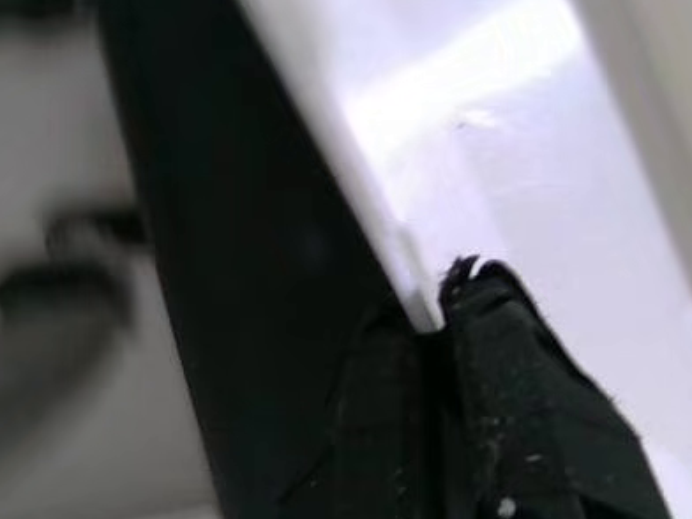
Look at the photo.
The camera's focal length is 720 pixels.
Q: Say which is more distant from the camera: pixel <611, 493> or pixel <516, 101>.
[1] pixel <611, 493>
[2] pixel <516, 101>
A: [2]
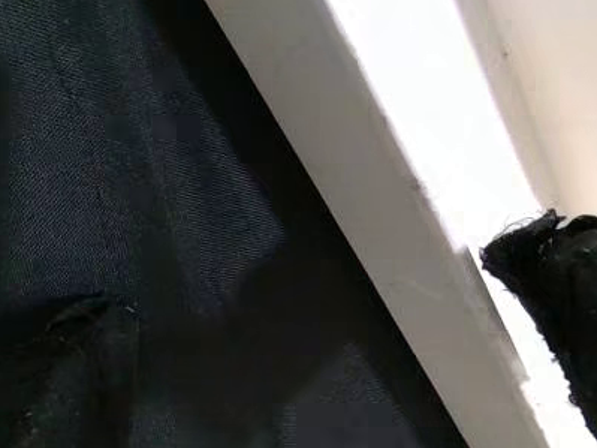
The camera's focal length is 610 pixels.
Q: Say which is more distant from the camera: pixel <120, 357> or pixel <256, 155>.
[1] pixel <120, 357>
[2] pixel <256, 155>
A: [2]
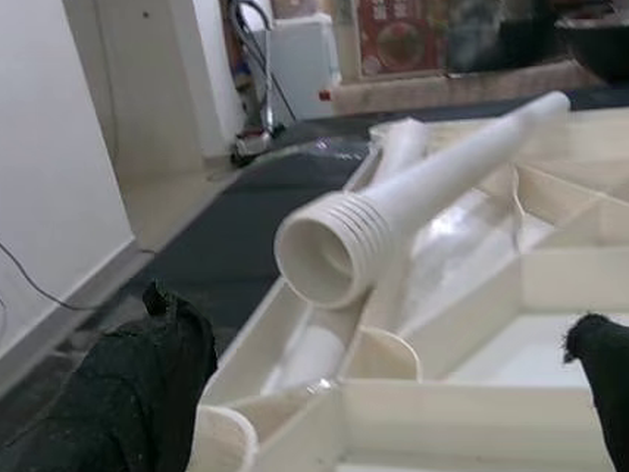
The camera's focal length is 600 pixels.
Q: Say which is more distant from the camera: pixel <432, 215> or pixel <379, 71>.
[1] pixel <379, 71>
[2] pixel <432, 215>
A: [1]
